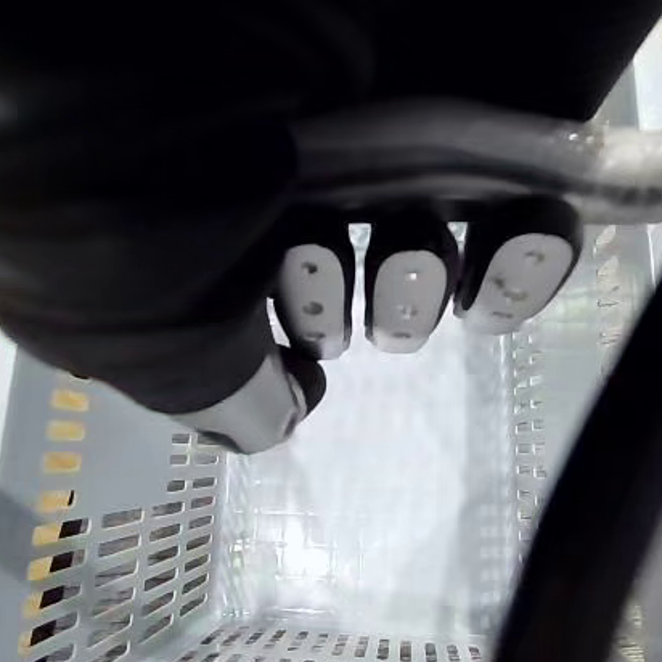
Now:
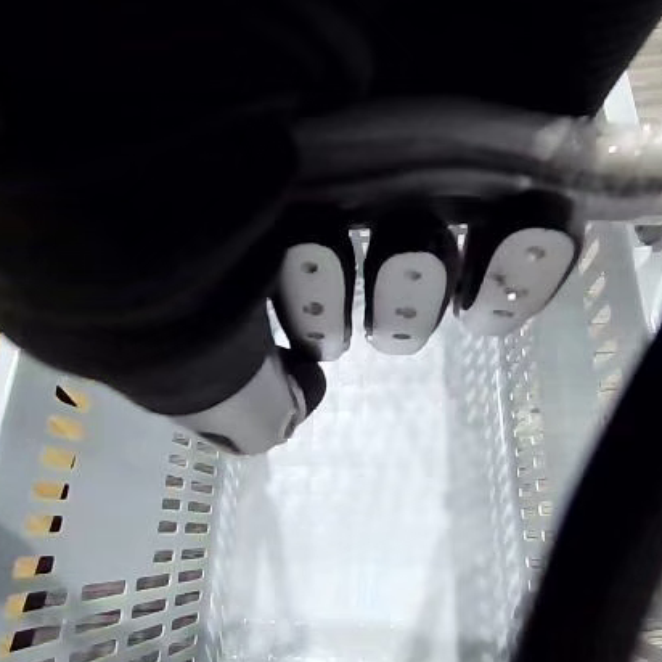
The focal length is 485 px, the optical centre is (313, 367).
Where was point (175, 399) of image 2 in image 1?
on the gripper
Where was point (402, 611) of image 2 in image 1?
[402, 553]
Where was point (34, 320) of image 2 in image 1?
on the gripper
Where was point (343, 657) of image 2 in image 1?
[346, 597]
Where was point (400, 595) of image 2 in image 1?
[400, 538]
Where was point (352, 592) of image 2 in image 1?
[354, 537]
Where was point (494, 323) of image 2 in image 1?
on the gripper
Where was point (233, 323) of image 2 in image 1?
on the gripper
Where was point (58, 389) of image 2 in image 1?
hidden
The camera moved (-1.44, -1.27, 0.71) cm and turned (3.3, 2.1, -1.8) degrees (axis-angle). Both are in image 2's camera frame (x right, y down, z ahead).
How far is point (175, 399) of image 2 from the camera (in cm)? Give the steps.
In image 1: it moves with the camera, so can't triangulate
Estimated depth: about 8.0 cm
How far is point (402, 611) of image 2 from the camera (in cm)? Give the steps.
In image 1: (402, 553)
Lens distortion: small
Corrected for the turn = (402, 553) rotated by (-3.3, -2.1, 1.8) degrees = (379, 587)
Parallax in y = 587 - 611 = -24 px
Pixels from centre = 587 - 367 = 220 px
Depth = (focal length * move down - pixels from centre * move ahead) / parallax = (485 * (-1.27) - 220 * 0.71) / (-24) = (-615.95 - 156.2) / (-24) = -772.15 / (-24) = 32.2 cm
